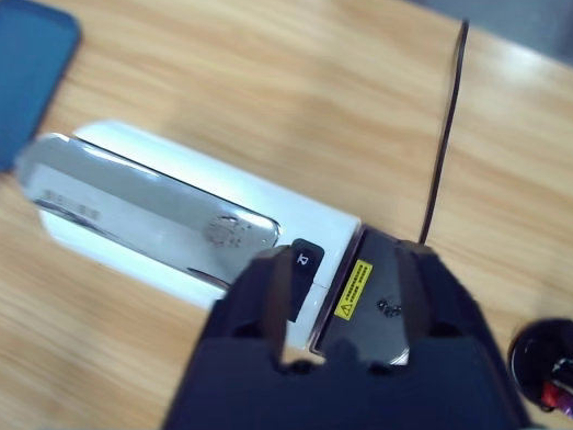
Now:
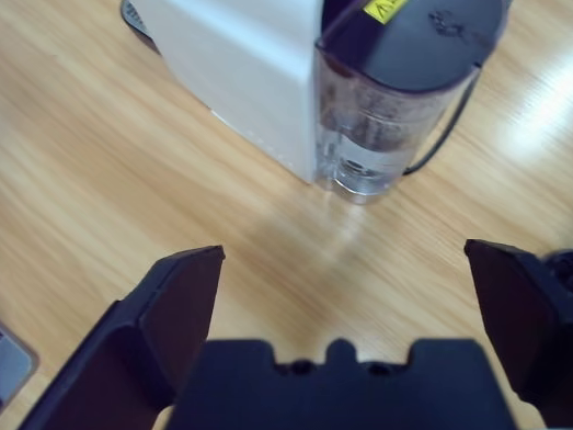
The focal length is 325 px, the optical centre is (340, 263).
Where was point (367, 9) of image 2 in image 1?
[336, 312]
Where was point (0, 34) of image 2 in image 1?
[46, 253]
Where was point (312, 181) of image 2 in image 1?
hidden
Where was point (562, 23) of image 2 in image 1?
[510, 99]
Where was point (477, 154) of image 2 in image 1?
[449, 255]
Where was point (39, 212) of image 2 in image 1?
[139, 388]
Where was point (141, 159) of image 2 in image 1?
[195, 331]
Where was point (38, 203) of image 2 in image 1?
[136, 382]
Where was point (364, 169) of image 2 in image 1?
hidden
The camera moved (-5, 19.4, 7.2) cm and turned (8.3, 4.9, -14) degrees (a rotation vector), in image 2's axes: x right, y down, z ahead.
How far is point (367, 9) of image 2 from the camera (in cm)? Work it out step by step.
Match in image 1: (336, 312)
Lens distortion: small
Corrected for the turn = (336, 312) rotated by (-8.3, -4.9, 14) degrees = (290, 356)
Disparity in y = 356 - 9 = 347 px
Pixels from centre = 356 - 263 = 93 px
Depth = (focal length × move down - pixels from centre × move ahead) / disparity = (325 × 19.4 - 93 × 7.2) / 347 = (6305 - 669.6) / 347 = 5635.4 / 347 = 16.2 cm
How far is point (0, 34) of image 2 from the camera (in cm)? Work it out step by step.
Match in image 1: (46, 253)
Lens distortion: too large to triangulate
Estimated depth ≈ 32.5 cm
